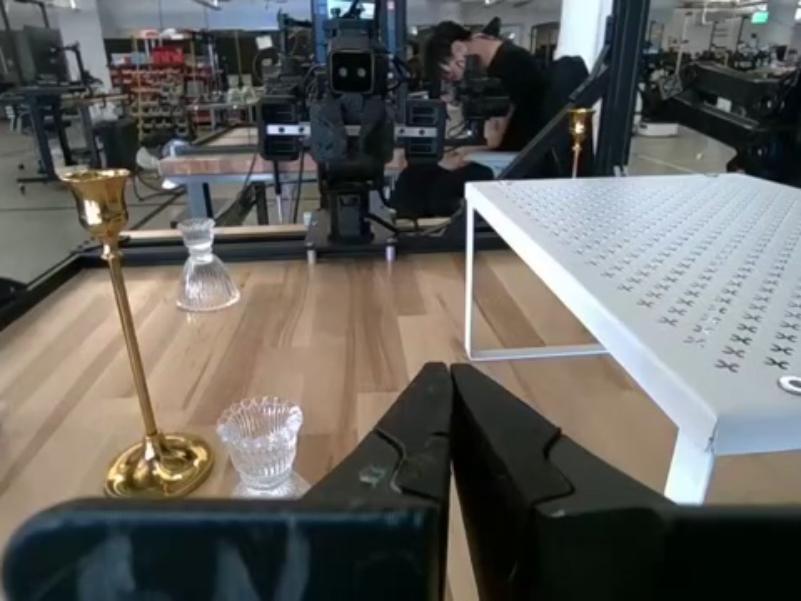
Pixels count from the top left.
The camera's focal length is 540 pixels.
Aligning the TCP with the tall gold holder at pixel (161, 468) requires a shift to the left.
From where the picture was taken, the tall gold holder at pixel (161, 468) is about 34 centimetres away.
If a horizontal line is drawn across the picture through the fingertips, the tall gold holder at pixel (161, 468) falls below it.
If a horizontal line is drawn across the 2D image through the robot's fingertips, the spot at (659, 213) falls above it.
